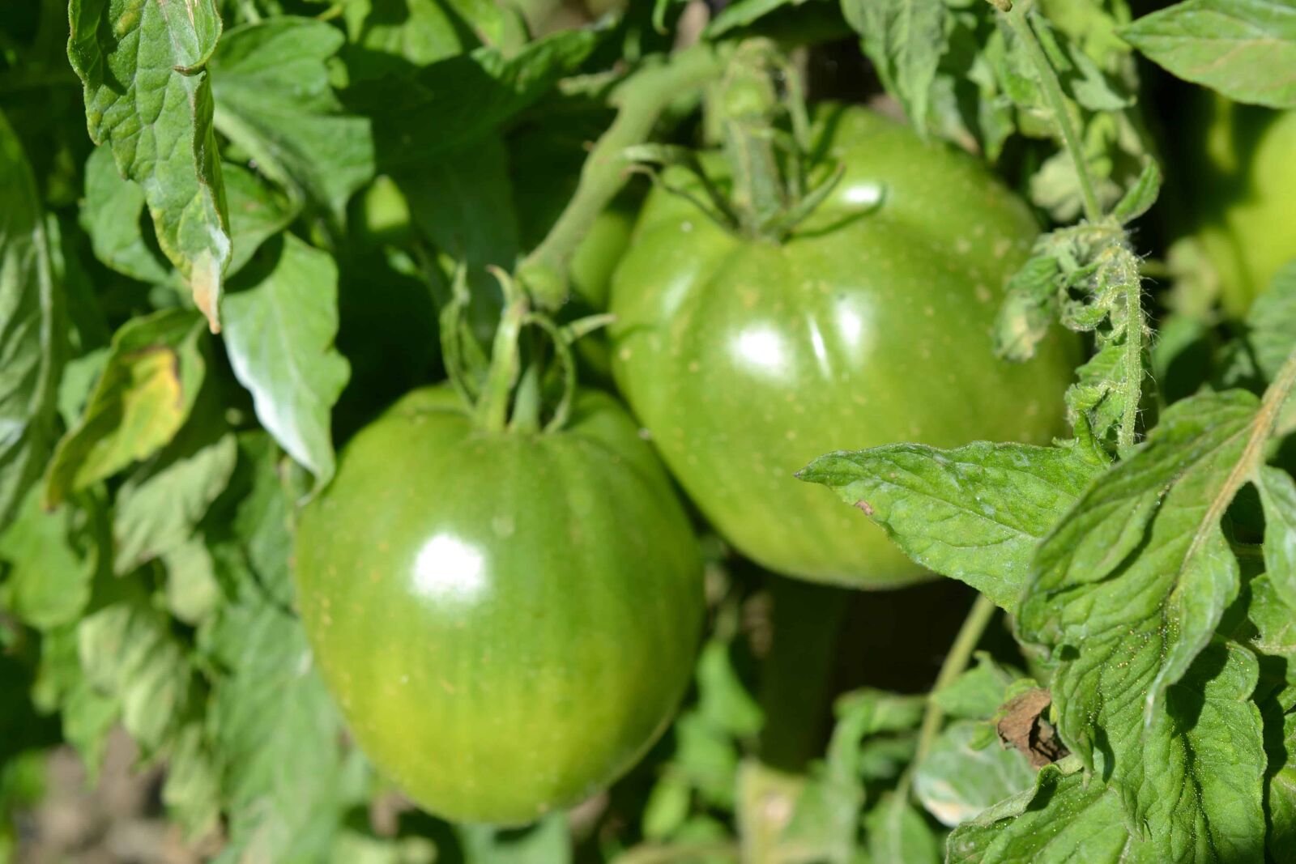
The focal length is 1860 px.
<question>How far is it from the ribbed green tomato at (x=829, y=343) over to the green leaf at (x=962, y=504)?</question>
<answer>6 cm.</answer>
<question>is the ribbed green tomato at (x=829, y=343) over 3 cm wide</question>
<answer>Yes.</answer>
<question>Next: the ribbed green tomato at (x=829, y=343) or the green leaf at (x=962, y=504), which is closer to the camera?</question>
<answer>The green leaf.</answer>
